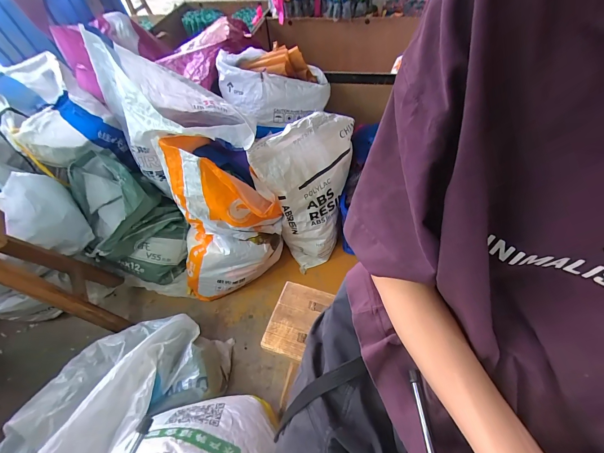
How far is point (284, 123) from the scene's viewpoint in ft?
3.64

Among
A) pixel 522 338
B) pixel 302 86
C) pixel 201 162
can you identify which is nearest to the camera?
pixel 522 338

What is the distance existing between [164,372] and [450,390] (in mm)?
863

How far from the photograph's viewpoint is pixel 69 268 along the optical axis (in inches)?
41.00

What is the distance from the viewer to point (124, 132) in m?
1.13

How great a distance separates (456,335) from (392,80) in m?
1.08

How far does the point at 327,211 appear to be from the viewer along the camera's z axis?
109.3cm

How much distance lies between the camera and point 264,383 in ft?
3.36

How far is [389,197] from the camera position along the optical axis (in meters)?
0.26

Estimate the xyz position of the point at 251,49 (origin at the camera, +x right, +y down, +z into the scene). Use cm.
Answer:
(-19.6, -68.3, 110.1)

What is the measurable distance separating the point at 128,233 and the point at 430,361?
1150mm

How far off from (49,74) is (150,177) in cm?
58.1

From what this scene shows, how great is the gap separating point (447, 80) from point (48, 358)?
1544 mm

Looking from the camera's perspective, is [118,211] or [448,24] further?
[118,211]

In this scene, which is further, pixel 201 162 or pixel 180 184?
pixel 180 184

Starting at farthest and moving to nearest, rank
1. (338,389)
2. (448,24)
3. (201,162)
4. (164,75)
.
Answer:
(164,75) → (201,162) → (338,389) → (448,24)

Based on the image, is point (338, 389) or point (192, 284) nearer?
point (338, 389)

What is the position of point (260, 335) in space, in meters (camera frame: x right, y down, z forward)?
(-0.165, 0.431, 1.130)

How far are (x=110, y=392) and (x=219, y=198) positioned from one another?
58.8cm

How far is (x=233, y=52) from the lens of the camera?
1070 mm

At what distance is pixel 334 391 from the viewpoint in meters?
0.35

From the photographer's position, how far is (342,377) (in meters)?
0.35

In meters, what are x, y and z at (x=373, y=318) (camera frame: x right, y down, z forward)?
(0.090, 0.115, 0.357)
